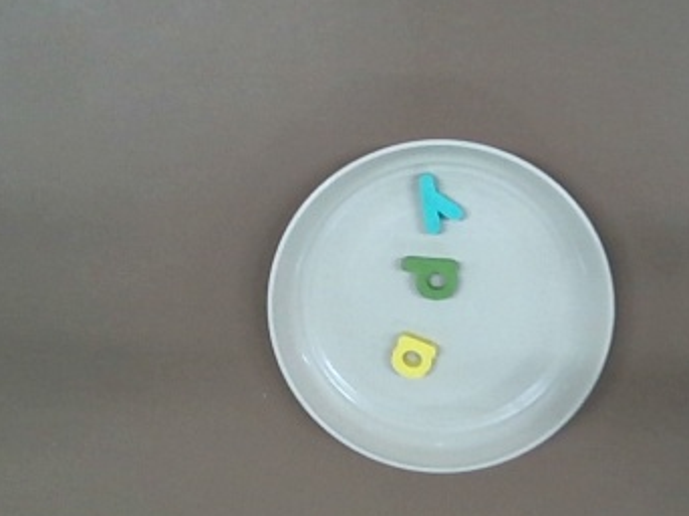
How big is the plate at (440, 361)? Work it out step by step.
Actual size ≈ 19.7 cm
Edge pixels: (268, 306), (613, 306)
Apparent size = 613 − 268 = 345 px
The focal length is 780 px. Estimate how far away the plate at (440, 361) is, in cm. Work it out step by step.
Depth = focal length × actual size ÷ apparent size = 780 × 19.7 ÷ 345 = 44.5 cm
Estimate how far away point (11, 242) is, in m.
0.481
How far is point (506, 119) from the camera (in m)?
0.441
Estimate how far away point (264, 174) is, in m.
0.459
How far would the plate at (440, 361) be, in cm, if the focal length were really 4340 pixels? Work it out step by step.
Depth = focal length × actual size ÷ apparent size = 4340 × 19.7 ÷ 345 = 247.8 cm
